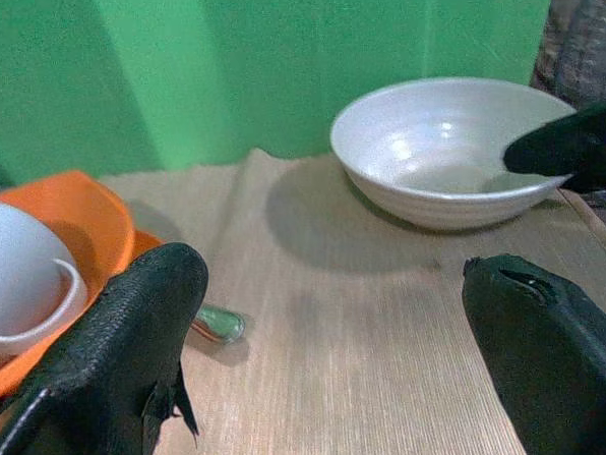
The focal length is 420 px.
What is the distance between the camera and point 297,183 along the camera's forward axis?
1.198 ft

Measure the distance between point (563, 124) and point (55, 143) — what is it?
43.0 cm

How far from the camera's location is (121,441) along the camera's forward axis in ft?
0.206

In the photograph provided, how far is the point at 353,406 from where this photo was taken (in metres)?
0.215

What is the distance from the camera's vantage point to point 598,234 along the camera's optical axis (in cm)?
27.5

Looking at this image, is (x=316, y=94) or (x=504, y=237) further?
(x=316, y=94)

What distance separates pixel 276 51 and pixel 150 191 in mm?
174

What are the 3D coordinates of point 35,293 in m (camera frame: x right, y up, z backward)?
(-0.151, -0.037, -0.230)

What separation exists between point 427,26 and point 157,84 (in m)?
0.231

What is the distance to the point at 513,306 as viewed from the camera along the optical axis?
0.080 meters

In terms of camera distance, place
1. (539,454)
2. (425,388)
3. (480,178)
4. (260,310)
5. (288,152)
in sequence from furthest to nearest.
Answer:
1. (288,152)
2. (480,178)
3. (260,310)
4. (425,388)
5. (539,454)

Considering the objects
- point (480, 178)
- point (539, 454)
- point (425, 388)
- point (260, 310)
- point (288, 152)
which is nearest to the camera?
point (539, 454)

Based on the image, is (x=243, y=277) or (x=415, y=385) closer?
(x=415, y=385)

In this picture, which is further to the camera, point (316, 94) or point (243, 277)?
point (316, 94)

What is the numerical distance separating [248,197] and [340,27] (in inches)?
6.12

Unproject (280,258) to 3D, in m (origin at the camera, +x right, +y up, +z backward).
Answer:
(-0.017, -0.022, -0.302)

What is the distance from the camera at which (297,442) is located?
20.5cm

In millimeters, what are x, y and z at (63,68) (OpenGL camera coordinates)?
(-210, 139, -360)

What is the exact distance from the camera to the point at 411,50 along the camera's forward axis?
334 millimetres

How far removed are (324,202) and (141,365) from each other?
28.1 centimetres

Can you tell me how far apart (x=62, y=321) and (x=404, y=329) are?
19.3cm

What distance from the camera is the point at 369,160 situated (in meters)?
0.328

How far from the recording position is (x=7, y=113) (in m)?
0.391
